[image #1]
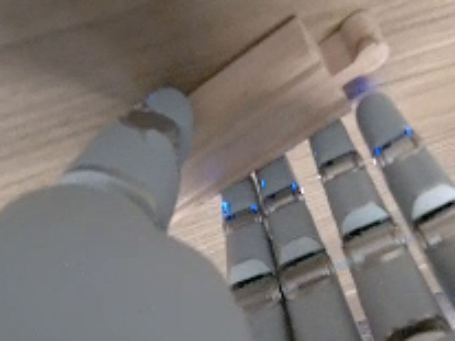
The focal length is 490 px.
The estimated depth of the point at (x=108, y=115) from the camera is 15 cm.
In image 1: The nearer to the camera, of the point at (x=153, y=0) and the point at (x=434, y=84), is the point at (x=153, y=0).
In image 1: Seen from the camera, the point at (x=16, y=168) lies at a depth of 16 cm.
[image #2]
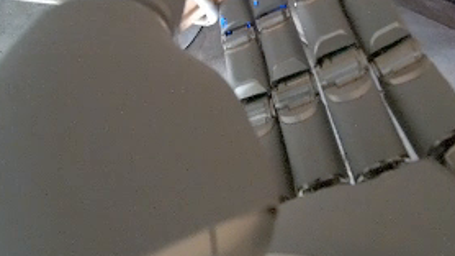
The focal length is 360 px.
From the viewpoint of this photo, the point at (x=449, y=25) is 40 cm away.
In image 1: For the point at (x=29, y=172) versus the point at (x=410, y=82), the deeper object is the point at (x=410, y=82).
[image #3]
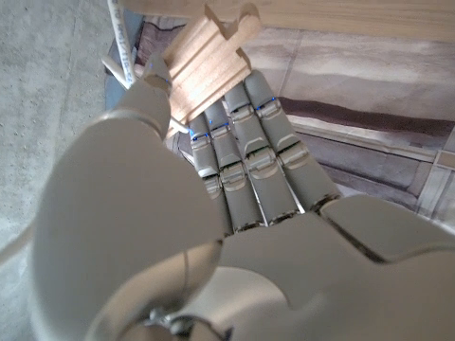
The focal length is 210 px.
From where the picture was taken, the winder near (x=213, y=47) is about 12 cm away.
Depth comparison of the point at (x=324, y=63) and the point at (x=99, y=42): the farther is the point at (x=99, y=42).
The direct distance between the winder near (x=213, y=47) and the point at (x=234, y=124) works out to 4 cm.
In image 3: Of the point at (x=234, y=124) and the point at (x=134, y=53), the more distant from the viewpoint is the point at (x=134, y=53).
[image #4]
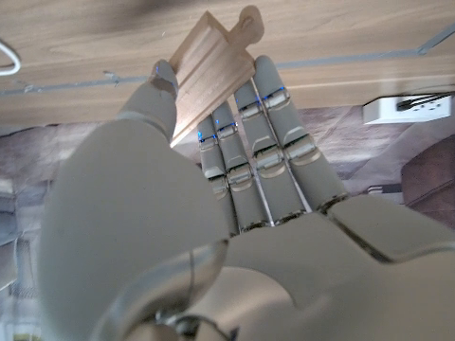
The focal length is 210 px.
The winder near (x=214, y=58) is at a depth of 12 cm.
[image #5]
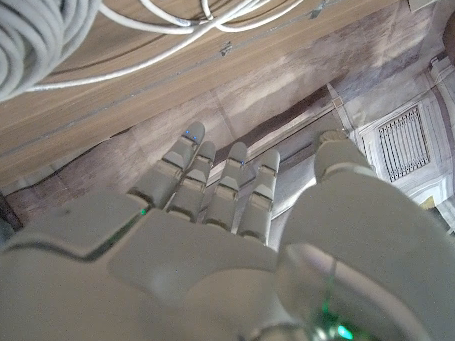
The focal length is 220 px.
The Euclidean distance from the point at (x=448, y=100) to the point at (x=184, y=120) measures 82 cm.
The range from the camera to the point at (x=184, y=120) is 61 cm.
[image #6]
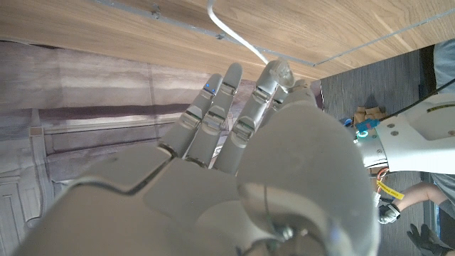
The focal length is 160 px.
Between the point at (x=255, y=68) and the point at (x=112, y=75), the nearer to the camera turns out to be the point at (x=112, y=75).
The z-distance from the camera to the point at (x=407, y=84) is 138 cm.
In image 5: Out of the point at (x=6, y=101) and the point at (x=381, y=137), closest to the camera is the point at (x=6, y=101).
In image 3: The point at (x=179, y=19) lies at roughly 70 cm from the camera.
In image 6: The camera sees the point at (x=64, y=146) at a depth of 46 cm.
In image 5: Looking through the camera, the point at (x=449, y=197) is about 76 cm away.
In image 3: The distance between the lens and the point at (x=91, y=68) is 74 cm.
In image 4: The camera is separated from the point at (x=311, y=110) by 58 cm.
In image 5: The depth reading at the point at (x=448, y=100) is 70 cm.
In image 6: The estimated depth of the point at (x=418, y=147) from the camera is 21 cm.
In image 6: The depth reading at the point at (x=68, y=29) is 39 cm.
